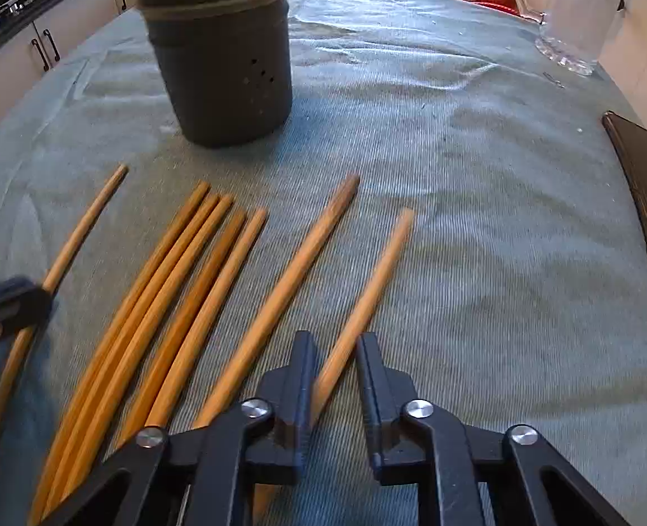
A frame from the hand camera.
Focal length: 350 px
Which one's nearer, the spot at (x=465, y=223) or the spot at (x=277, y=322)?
That's the spot at (x=277, y=322).

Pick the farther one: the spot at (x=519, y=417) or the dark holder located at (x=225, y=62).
The dark holder located at (x=225, y=62), by depth.

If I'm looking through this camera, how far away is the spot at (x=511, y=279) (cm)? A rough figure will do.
The spot at (x=511, y=279) sits about 14 centimeters away.

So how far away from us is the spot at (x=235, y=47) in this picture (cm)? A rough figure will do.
Roughly 13 centimeters from the viewpoint.

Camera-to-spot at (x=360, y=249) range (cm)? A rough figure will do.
The spot at (x=360, y=249) sits about 15 centimeters away.

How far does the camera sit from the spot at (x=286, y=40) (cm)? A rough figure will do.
15 centimeters, roughly.

